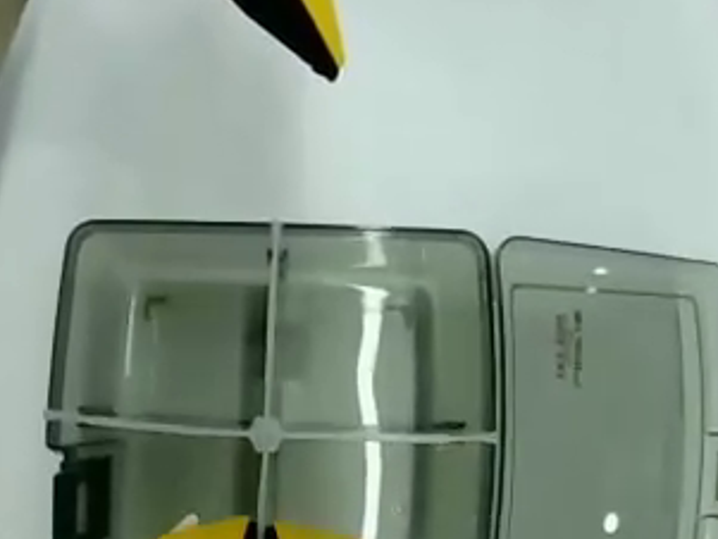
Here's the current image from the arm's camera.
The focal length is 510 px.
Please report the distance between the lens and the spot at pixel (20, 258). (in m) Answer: 0.160 m
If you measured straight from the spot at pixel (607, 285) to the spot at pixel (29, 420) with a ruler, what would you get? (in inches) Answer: 8.1 in
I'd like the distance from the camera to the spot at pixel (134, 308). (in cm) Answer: 16.1 cm
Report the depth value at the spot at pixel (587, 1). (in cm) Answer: 24.2 cm
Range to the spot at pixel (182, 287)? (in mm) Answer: 166 mm
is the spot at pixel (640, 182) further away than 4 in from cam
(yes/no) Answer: yes
